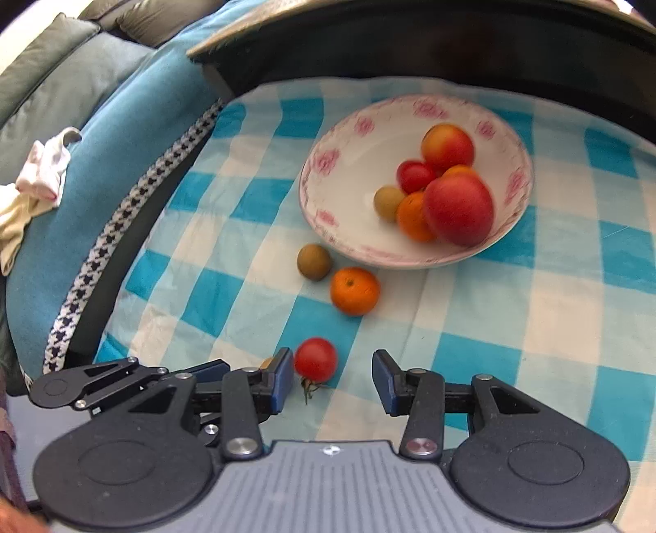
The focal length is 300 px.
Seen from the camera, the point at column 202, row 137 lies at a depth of 37.3 centimetres.
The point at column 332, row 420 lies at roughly 18.8 centimetres from the camera.
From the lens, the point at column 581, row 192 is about 17.7 centimetres away.
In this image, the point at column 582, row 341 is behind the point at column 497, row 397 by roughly 6.4 centimetres.
